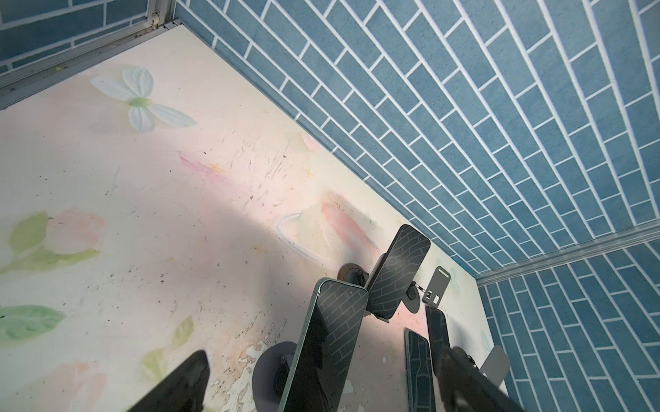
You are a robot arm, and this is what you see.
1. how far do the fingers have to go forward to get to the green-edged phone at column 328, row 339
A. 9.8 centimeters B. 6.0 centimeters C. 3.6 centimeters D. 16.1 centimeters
A
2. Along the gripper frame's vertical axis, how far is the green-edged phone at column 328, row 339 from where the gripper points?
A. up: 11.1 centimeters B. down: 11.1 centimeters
B
